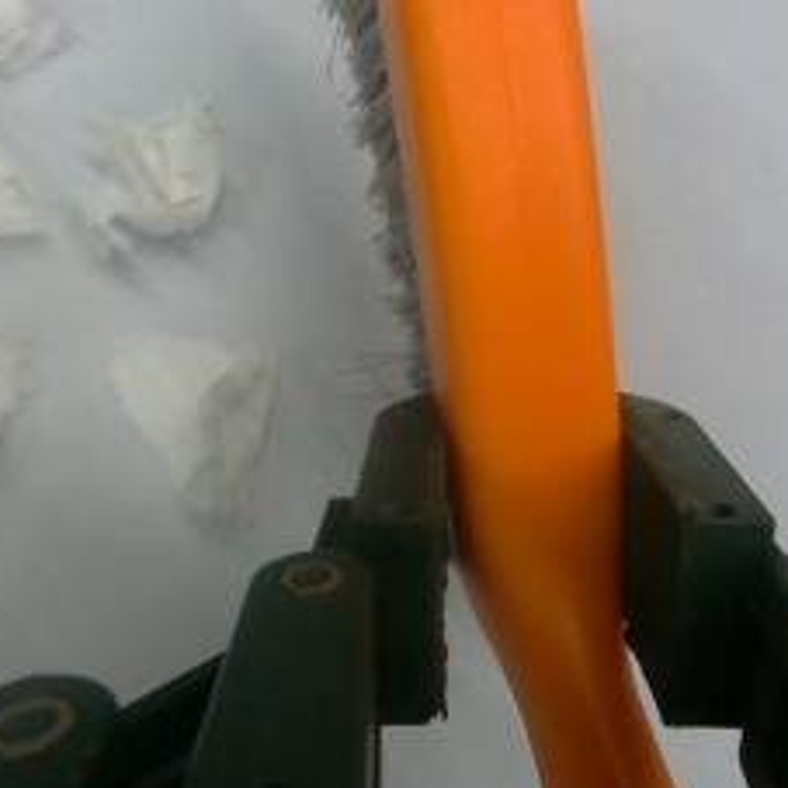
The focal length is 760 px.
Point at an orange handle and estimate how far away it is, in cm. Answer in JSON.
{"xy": [484, 57], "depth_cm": 8.1}
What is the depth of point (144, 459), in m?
0.171
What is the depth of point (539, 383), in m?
0.089
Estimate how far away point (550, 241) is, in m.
0.085
